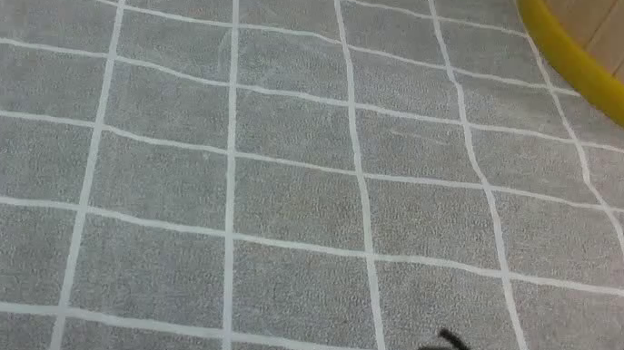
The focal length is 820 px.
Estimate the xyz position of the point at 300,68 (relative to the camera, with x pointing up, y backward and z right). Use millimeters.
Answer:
(42, -325, -5)

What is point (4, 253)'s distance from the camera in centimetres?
22.1

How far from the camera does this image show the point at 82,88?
0.28 meters

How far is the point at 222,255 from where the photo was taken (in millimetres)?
245

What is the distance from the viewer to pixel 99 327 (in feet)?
0.70

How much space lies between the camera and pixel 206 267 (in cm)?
23.9

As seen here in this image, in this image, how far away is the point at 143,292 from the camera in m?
0.23

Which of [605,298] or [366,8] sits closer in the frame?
[605,298]

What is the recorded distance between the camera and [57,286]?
8.59 inches

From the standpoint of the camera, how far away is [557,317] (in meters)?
0.27

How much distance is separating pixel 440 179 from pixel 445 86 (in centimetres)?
5.9

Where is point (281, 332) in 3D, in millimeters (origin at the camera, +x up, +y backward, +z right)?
(-45, -231, -9)

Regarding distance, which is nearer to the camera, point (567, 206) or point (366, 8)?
point (567, 206)

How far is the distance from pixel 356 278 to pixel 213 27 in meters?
0.13

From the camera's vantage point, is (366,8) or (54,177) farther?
(366,8)

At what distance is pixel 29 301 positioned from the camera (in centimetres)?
21.2

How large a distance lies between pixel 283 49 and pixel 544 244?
0.12 m

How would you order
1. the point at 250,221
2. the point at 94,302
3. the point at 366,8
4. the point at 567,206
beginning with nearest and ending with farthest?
the point at 94,302 < the point at 250,221 < the point at 567,206 < the point at 366,8

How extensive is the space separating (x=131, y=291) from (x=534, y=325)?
0.13 metres

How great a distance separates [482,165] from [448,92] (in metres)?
0.04

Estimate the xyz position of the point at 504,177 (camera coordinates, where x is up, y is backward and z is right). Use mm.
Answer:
(-1, -313, 70)

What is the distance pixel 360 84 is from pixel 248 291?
121 mm

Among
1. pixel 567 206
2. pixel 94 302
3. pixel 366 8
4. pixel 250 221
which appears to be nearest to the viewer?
pixel 94 302
